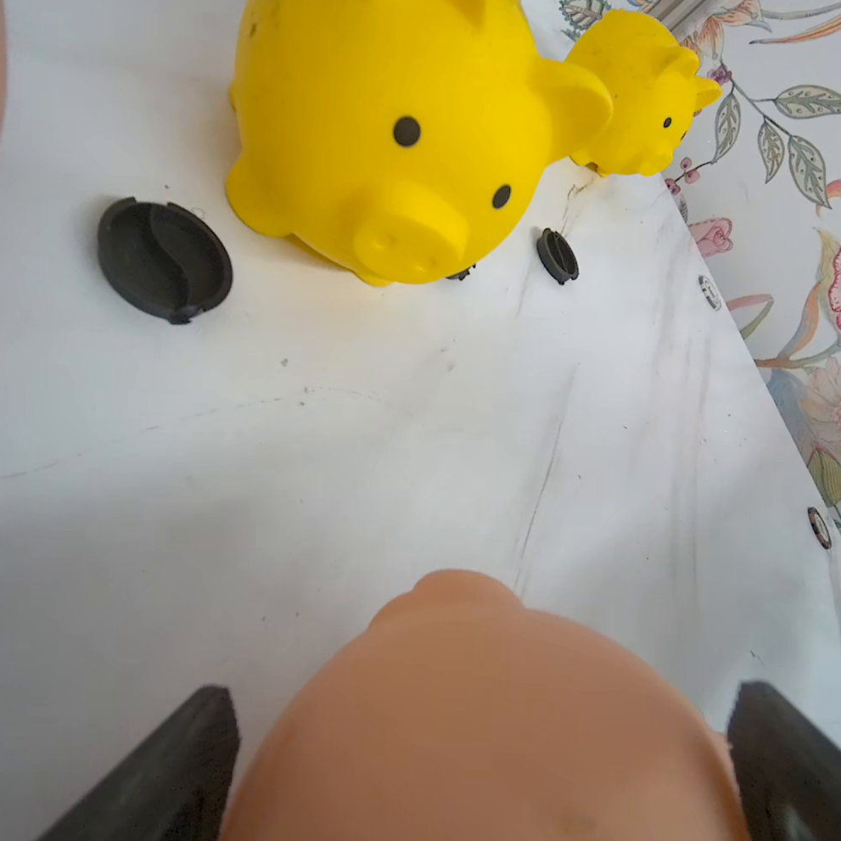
Input: How much reach is still needed along the approach axis to get level with the yellow piggy bank at [404, 107]?
A. 7 cm
B. 10 cm
Output: B
Input: Should the end effector go left or right so it's aligned with the yellow piggy bank at [404, 107]?
A. left
B. right
Output: A
Input: Gripper frame: the yellow piggy bank at [404, 107]'s up/down offset from the tool axis?
A. 8 cm up
B. 8 cm down
Output: A
